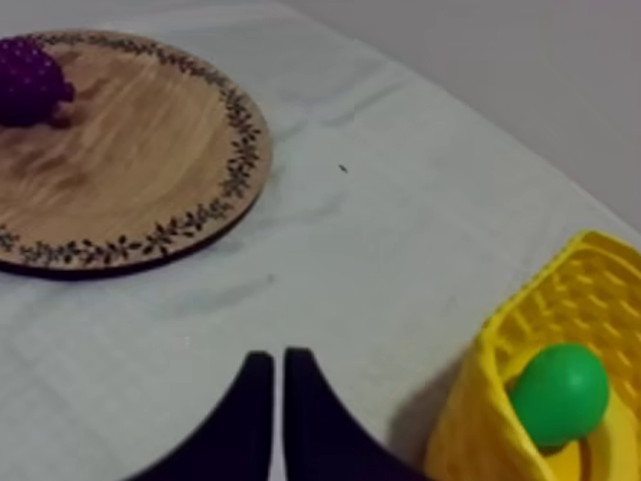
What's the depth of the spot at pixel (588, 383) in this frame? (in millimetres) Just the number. 304
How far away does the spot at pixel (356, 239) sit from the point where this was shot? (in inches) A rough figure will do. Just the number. 16
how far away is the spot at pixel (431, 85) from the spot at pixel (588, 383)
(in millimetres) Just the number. 442
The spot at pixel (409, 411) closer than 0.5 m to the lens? Yes
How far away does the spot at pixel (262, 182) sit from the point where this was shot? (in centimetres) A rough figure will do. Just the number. 40
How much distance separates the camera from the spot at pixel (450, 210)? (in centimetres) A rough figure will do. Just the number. 48
